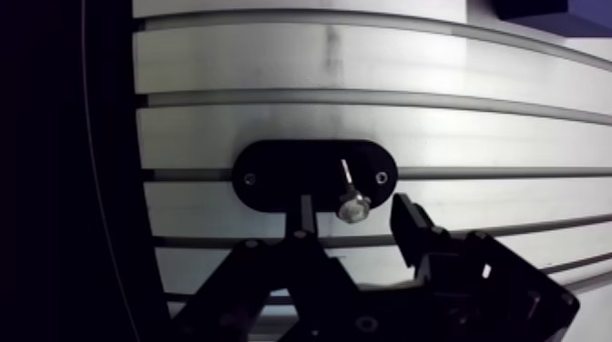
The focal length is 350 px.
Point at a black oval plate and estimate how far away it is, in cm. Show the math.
Position in the image: (273, 177)
Edges: (230, 176), (397, 176)
Size in the image = 397 - 230 = 167 px
True size ~ 10.5 cm
Depth = focal length * true size / size in the image = 350 * 10.5 / 167 = 22.0 cm
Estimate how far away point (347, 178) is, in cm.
19.6
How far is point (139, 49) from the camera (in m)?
0.196
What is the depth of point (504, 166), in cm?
23.3
